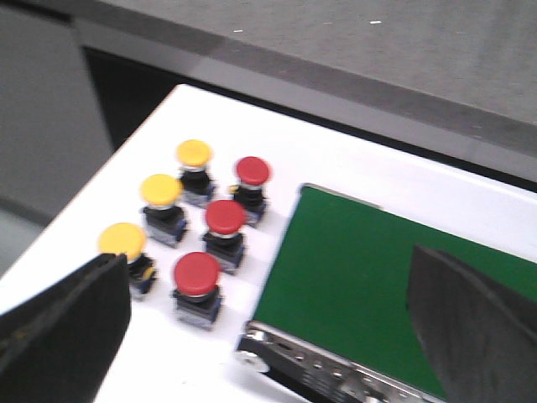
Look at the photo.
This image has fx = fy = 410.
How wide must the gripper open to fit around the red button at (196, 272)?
Maybe 3.5 centimeters.
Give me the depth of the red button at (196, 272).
The camera is 33.0 centimeters from the red button at (196, 272).
